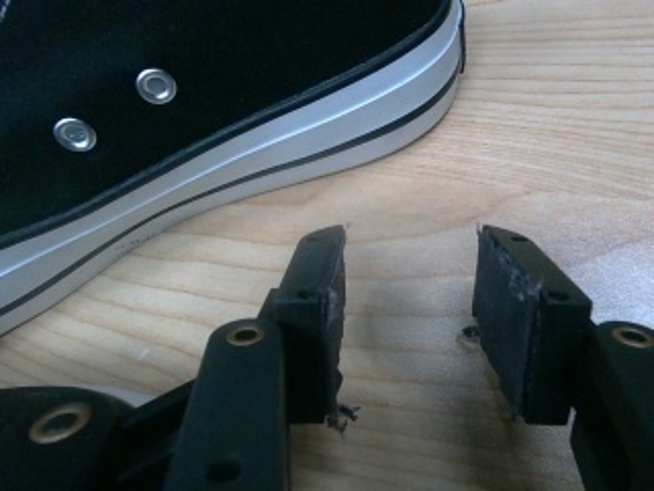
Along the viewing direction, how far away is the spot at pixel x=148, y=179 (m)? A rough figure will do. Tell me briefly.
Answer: 0.12 m.
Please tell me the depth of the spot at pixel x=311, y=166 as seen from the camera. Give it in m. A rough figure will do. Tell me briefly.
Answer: Approximately 0.14 m.
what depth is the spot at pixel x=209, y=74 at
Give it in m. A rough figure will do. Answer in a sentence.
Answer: That's 0.11 m.
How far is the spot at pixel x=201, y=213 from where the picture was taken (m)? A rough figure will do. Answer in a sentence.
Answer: It's about 0.15 m away.
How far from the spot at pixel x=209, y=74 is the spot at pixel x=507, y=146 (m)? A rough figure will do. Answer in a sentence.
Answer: I'd say 0.09 m.
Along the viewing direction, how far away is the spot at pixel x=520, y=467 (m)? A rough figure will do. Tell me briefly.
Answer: Looks like 0.09 m.
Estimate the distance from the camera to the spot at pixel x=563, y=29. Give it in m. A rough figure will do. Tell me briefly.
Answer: 0.15 m, roughly.
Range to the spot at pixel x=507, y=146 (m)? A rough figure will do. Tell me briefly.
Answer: Roughly 0.13 m.
